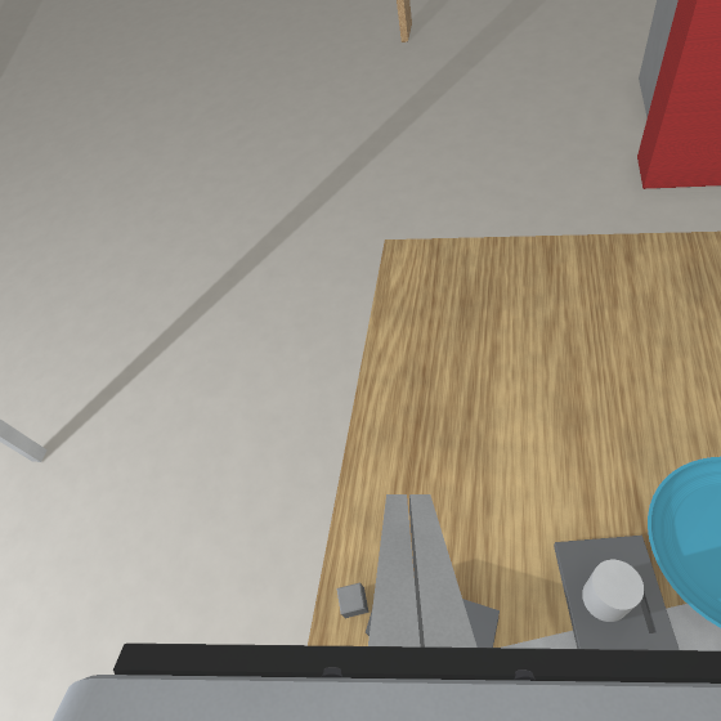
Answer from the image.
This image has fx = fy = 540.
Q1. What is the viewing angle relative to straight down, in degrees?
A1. 36 degrees

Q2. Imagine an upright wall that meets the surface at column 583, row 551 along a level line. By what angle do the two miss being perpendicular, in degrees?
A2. 0 degrees

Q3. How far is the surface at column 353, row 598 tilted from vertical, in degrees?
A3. 90 degrees

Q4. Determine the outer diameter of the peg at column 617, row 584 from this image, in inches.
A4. 1.7 in

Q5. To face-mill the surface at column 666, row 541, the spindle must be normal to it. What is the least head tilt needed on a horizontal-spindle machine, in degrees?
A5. 70 degrees

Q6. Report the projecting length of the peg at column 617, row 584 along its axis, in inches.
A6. 2.5 in

